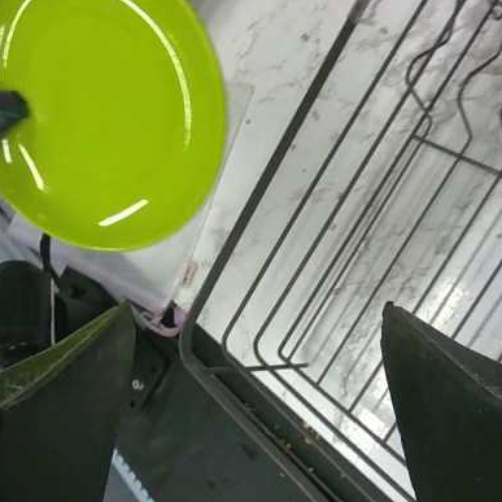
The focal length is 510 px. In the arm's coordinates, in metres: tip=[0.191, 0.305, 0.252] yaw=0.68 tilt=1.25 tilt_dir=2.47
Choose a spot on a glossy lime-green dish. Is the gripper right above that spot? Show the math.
Glossy lime-green dish: pixel (65, 20)
Going straight down, the gripper lands at: (457, 369)
Gap right in the image ~ -0.102 m
Gap up in the image ~ 0.153 m
Image right, in the arm's axes = (cos(yaw), sin(yaw)) = (cos(0.68), sin(0.68)) = (0.778, 0.629)
Image up, in the arm's axes = (-sin(yaw), cos(yaw)) = (-0.629, 0.778)
Move = gap right * image right + gap up * image up = -0.102 * (0.778, 0.629) + 0.153 * (-0.629, 0.778) = (-0.176, 0.055) m
Target = tip + move = (0.191, 0.305) + (-0.176, 0.055) = (0.015, 0.360) m
Length of the move = sqrt((-0.176)**2 + 0.055**2) = 0.184 m
Lined up (within 0.02 m)? 0.184 >= 0.02, so no
